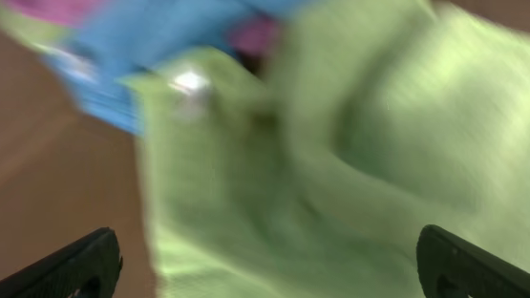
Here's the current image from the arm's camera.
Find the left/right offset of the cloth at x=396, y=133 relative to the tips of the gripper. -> To line the gripper up with the cloth at x=396, y=133, it needs to move 3.1 inches right.
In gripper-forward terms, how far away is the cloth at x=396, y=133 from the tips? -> Projected onto the approach axis, the distance from the fingertips to the cloth at x=396, y=133 comes to 3.8 inches.
